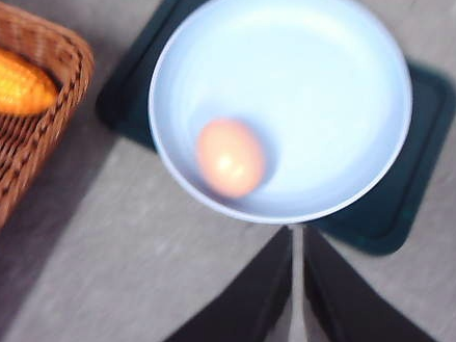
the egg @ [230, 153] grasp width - 0.05 m.
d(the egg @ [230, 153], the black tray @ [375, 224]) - 0.12 m.
